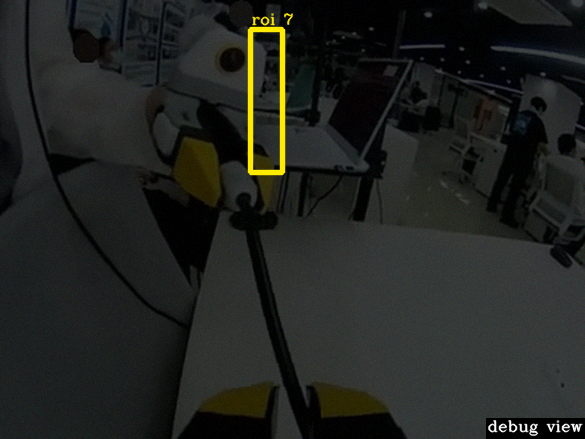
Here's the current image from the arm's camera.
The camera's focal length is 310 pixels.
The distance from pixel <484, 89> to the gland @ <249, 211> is 262.4 in.
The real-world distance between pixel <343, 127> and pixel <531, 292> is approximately 24.4 in.
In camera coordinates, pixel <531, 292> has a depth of 21.7 in.
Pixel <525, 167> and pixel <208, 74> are 148.3 in apart.
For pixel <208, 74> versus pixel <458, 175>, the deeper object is pixel <458, 175>.
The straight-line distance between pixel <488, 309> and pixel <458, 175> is 178.4 in.
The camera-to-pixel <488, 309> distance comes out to 19.1 in.
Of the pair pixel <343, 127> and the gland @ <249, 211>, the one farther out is pixel <343, 127>.
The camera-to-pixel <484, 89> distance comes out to 193.0 in.
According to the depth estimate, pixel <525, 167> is 108.5 in from the camera.
